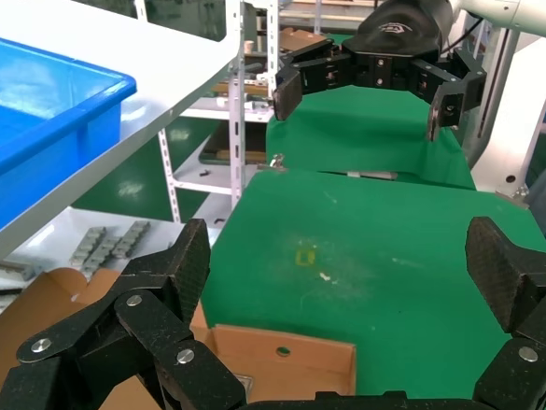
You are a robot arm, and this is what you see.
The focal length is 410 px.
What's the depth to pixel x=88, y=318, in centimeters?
Pixel x=88, y=318 sits about 10 centimeters away.
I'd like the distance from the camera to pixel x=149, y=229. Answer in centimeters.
The camera is 93 centimeters from pixel x=149, y=229.
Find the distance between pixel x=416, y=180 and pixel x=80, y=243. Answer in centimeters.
approx 103 centimeters
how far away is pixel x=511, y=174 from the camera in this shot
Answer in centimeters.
Estimated at 183 centimeters.
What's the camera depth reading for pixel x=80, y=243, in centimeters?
Around 85 centimeters.
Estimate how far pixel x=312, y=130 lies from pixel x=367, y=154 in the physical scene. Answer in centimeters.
Looks like 20 centimeters.
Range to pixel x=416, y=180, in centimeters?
Close to 136 centimeters.
